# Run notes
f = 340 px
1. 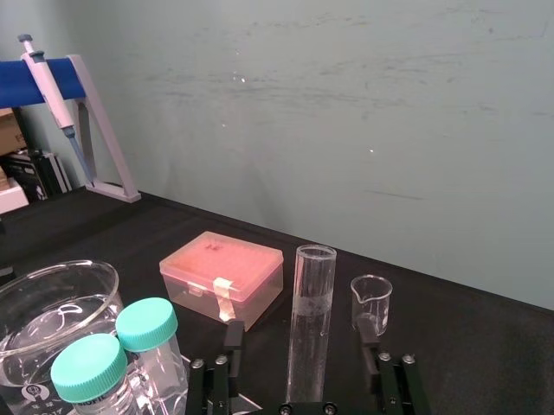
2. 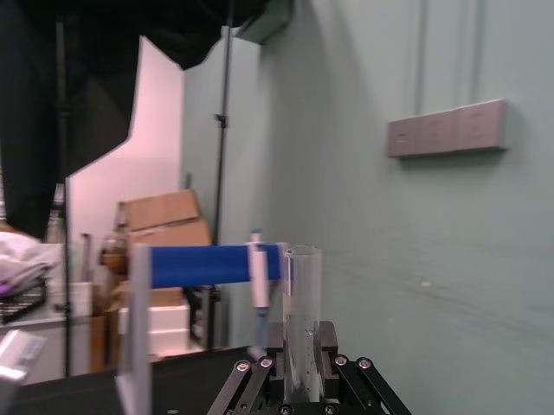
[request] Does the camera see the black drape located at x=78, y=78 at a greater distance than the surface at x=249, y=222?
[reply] no
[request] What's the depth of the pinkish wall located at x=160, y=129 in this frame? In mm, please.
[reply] 2583 mm, roughly.
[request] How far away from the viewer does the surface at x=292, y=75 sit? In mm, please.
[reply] 1274 mm, roughly.
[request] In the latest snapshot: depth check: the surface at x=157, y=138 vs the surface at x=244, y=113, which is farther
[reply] I'd go with the surface at x=157, y=138.
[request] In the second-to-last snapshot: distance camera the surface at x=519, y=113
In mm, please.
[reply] Roughly 528 mm.
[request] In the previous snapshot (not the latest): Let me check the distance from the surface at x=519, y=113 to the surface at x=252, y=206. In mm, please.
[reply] ~648 mm
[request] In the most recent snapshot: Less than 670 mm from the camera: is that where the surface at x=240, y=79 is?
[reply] no
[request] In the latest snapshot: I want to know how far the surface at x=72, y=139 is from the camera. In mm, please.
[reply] Its depth is about 1063 mm.
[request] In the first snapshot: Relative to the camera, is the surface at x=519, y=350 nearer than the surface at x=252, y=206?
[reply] yes
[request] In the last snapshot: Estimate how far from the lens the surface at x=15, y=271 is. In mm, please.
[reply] Around 1113 mm.
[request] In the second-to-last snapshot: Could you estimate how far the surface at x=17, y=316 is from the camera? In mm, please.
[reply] Close to 247 mm.
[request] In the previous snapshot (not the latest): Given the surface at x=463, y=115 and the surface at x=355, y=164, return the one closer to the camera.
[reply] Looks like the surface at x=463, y=115.
